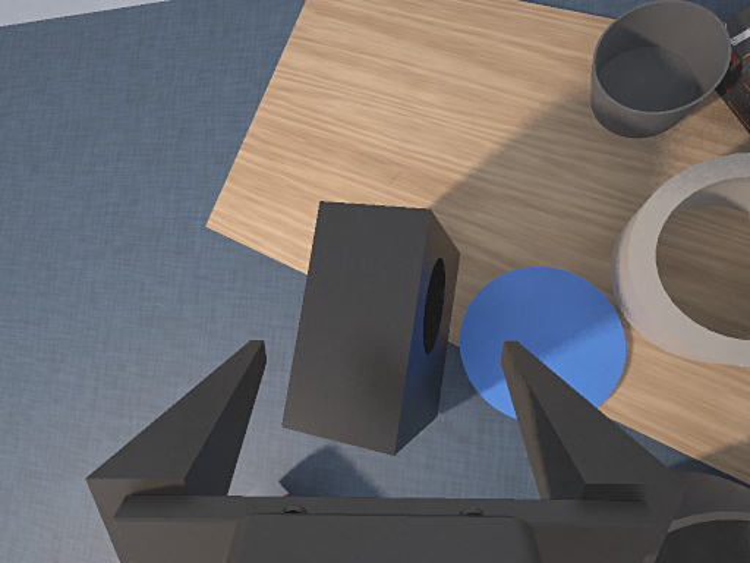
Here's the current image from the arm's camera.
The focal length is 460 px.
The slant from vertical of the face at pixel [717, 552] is 90 deg.
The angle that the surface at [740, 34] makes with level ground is 0 deg.
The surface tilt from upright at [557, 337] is 90 deg.
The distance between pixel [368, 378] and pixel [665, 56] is 257 mm.
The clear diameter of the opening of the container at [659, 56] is 61 mm.
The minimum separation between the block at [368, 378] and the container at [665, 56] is 111 mm.
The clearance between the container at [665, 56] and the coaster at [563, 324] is 88 mm.
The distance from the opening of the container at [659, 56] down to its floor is 33 mm.
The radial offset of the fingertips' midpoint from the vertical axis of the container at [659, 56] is 193 mm.
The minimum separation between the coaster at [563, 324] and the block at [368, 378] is 7 mm.
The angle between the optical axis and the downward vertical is 19 deg.
